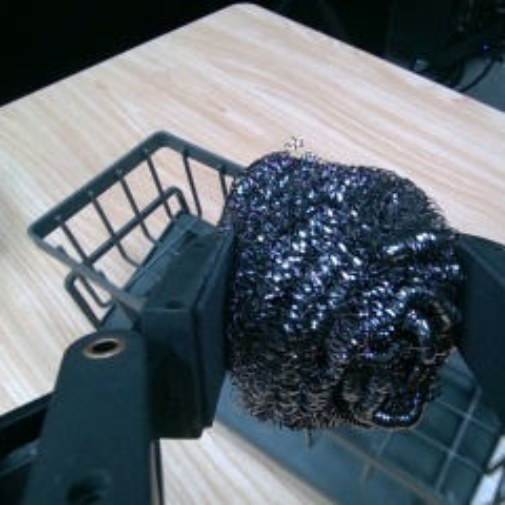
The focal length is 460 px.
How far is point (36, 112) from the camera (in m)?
0.451
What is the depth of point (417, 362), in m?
0.088
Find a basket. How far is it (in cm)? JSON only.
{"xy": [89, 230], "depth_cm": 35.3}
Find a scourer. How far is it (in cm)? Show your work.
Pixel: (346, 312)
Edge pixels: (232, 290), (455, 290)
Size in the image = 455 - 232 = 223 px
True size ~ 4.5 cm
Depth = focal length * true size / size in the image = 460 * 4.5 / 223 = 9.3 cm
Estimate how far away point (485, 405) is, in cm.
22.1
